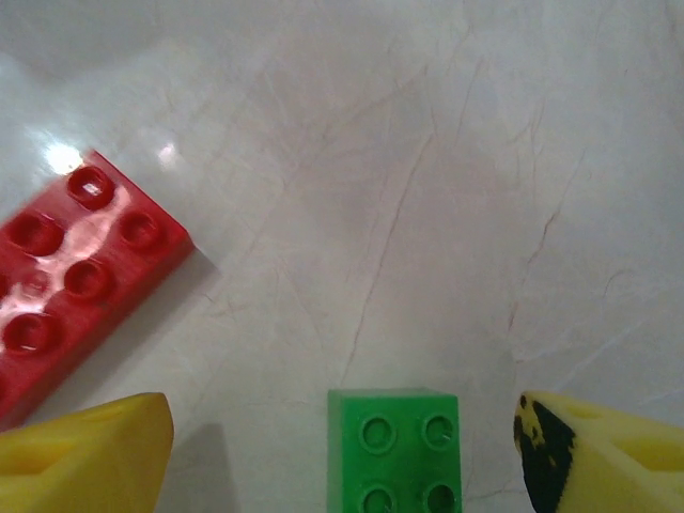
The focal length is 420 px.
- Starting your eye at the small green brick seen at (392, 438) in the image and moving it to the red studded plastic brick seen at (91, 246), does your gaze move left or right?
- left
- Turn the picture upside down. Is the red studded plastic brick seen at (91, 246) now to the right or left of the small green brick seen at (392, 438)?
- right
- After turning the picture upside down, would the red studded plastic brick seen at (91, 246) end up nearer the top edge than the small green brick seen at (392, 438)?
- no
- If you crop this photo from the bottom edge upward, is the small green brick seen at (392, 438) the last of the two to be cut away, compared with the red studded plastic brick seen at (91, 246)?
- no
